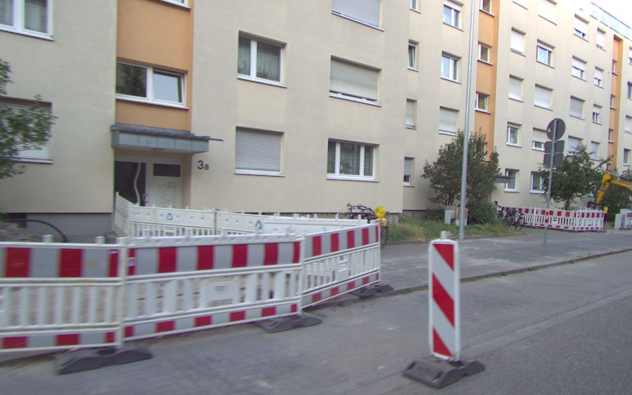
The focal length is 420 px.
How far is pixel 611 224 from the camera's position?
25.4m

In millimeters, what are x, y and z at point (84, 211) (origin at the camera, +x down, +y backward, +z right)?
(340, -10230, -5731)

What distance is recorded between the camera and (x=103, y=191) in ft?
34.4

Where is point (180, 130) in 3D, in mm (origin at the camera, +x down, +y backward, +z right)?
(-1832, -11916, -3864)

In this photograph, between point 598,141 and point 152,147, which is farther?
point 598,141

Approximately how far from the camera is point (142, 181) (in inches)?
462

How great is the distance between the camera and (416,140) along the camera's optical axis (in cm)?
2097

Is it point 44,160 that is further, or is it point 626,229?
point 626,229

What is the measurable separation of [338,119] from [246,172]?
4.05 meters

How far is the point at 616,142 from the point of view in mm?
35973

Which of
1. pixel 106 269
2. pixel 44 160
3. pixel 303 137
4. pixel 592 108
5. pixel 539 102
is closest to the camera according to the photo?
pixel 106 269

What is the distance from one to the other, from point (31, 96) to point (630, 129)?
43095mm

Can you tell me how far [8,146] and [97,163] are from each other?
80.1 inches

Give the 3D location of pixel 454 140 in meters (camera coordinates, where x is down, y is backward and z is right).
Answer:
(-2.53, -19.70, 6.42)

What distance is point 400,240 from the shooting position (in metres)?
13.0

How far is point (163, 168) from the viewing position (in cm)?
1391

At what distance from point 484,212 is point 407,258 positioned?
10801 mm

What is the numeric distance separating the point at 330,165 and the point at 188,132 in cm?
538

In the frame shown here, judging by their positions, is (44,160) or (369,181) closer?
(44,160)

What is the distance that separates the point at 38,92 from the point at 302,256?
8.35m

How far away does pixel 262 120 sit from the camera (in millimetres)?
13082

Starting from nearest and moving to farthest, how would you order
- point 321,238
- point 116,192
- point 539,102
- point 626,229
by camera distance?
point 321,238, point 116,192, point 626,229, point 539,102

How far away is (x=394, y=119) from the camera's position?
16494 mm
